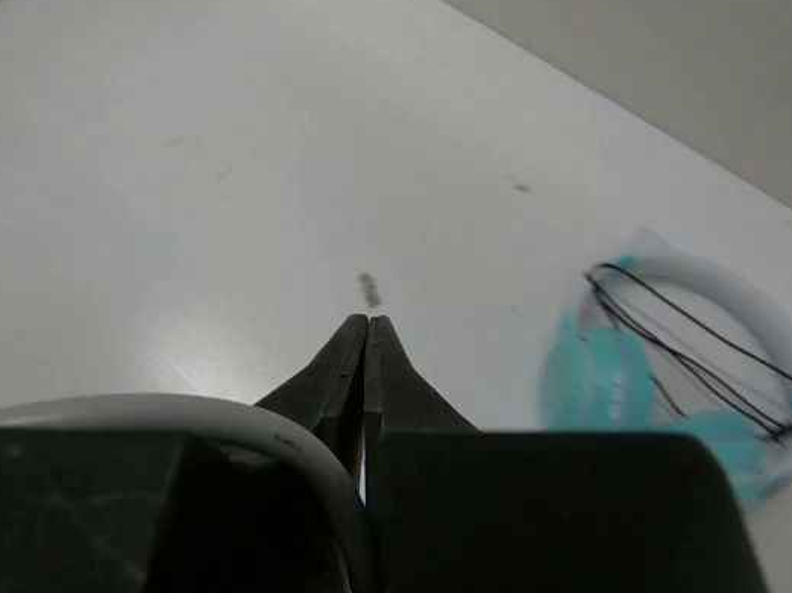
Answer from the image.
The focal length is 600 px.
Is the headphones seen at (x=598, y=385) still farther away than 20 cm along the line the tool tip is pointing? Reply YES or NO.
NO.

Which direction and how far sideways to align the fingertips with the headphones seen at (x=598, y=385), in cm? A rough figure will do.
Right by 13 cm.

